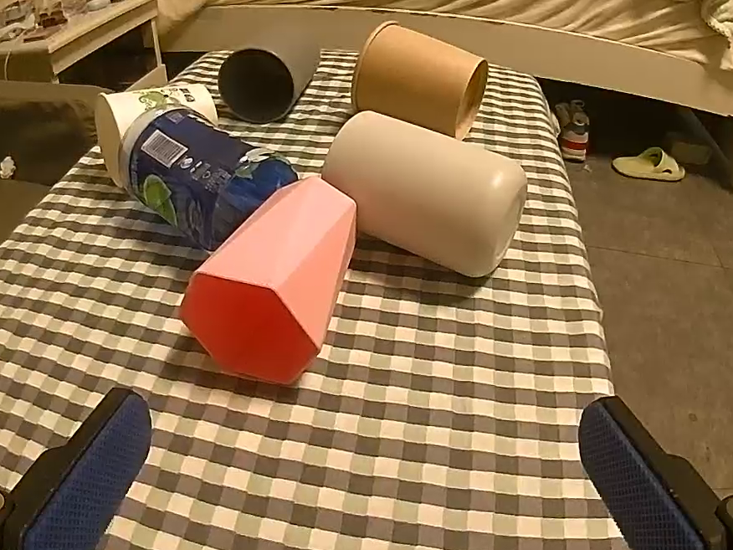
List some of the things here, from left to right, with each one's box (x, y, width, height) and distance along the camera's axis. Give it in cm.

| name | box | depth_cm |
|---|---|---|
| white cylindrical container | [95, 83, 123, 104] | 31.2 |
| blue plastic package | [124, 107, 174, 144] | 25.9 |
| pink hexagonal cup | [180, 177, 176, 207] | 20.4 |
| white cylindrical container | [322, 111, 205, 166] | 25.8 |
| tan cup | [352, 22, 136, 117] | 37.7 |
| green slipper | [613, 146, 72, 36] | 138.1 |

